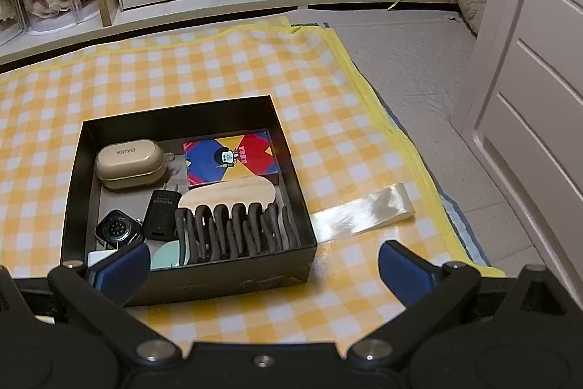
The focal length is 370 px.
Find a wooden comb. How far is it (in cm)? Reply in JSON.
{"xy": [230, 193], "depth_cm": 34.6}
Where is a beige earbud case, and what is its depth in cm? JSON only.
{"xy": [131, 164], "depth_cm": 35.1}
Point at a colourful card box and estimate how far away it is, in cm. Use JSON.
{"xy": [232, 161], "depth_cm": 37.7}
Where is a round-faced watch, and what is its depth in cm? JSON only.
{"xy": [118, 228], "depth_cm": 32.6}
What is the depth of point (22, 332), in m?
0.05
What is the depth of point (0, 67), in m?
0.57
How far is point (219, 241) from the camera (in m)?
0.28
